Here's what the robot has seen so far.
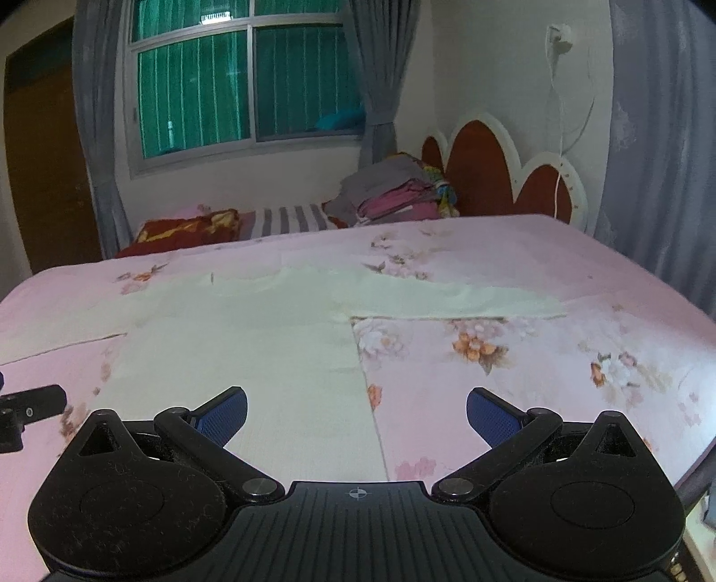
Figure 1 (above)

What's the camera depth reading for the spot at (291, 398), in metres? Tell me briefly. Estimated at 0.36 meters.
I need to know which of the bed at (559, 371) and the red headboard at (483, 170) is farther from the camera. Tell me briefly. The red headboard, it's more distant.
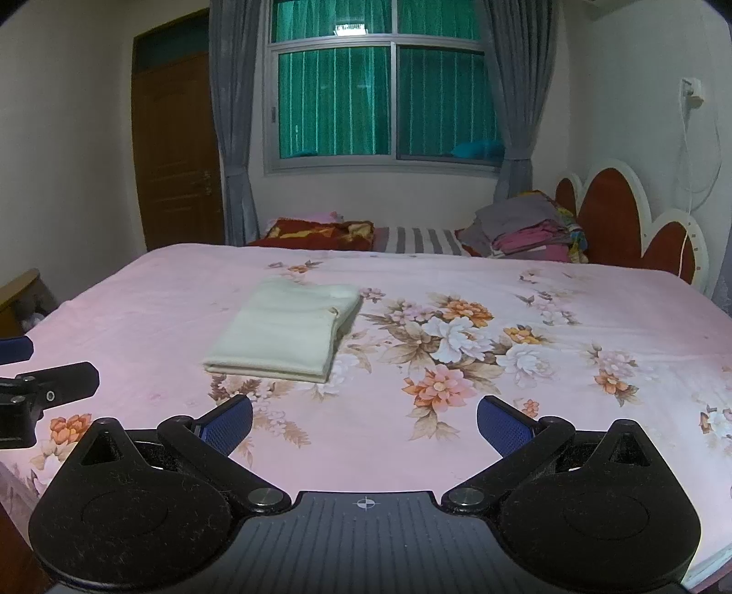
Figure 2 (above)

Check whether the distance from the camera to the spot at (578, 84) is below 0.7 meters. No
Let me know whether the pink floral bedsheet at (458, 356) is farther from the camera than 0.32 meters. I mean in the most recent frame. Yes
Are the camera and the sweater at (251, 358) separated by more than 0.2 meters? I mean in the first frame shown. Yes
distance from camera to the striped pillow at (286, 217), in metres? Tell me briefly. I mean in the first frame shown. I'd say 1.84 meters.
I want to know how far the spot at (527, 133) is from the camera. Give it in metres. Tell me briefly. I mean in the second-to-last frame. The spot at (527, 133) sits about 1.16 meters away.
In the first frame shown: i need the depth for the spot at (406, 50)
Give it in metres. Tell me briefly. Its depth is about 1.65 meters.
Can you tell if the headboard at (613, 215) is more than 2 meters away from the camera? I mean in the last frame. No
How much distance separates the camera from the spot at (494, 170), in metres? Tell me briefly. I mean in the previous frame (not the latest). 1.36 meters, roughly.
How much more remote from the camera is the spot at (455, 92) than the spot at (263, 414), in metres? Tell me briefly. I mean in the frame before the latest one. Around 1.27 meters, I think.
